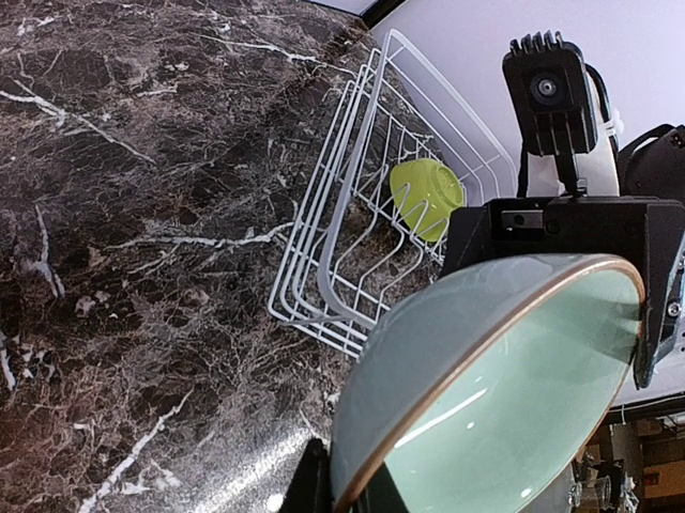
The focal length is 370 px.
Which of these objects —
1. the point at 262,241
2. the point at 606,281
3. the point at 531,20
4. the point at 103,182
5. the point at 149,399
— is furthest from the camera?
the point at 531,20

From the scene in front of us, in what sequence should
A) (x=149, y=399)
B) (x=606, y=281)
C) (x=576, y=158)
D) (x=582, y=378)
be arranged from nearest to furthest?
(x=606, y=281), (x=582, y=378), (x=576, y=158), (x=149, y=399)

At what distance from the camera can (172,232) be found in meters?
0.272

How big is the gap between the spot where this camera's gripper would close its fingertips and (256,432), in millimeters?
200

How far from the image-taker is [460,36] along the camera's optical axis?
0.600m

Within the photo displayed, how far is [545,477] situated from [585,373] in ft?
0.157

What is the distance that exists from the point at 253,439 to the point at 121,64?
13.97 inches

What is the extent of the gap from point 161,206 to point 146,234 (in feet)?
0.092

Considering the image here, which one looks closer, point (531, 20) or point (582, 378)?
point (582, 378)

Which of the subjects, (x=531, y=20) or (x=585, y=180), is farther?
(x=531, y=20)

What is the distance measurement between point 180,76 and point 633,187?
1.296 feet

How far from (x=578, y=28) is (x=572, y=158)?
1.854 ft

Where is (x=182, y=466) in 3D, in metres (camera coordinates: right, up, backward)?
(-0.107, -0.148, -0.217)

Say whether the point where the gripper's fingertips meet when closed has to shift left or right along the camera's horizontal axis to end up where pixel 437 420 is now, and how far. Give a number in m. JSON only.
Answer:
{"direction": "right", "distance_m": 0.034}

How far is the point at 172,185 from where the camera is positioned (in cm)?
28.3

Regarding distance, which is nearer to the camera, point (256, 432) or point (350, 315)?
point (350, 315)

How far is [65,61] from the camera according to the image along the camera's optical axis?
23.7cm

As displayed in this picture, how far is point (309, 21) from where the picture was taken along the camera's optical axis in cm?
50.6

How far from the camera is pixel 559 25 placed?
18.54 inches

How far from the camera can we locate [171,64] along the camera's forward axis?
0.314m

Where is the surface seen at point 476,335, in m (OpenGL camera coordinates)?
(0.025, -0.014, -0.060)

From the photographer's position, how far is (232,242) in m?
0.306

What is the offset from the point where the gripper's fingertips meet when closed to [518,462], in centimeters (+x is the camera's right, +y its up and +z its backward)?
(7.1, -2.7, -2.5)

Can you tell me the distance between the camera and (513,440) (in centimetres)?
11.8

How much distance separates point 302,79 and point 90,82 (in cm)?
27.0

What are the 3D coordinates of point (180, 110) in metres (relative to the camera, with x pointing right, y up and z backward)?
(-0.144, 0.139, -0.307)

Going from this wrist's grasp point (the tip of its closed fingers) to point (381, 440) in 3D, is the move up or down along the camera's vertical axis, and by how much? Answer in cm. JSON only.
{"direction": "up", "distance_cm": 2.1}
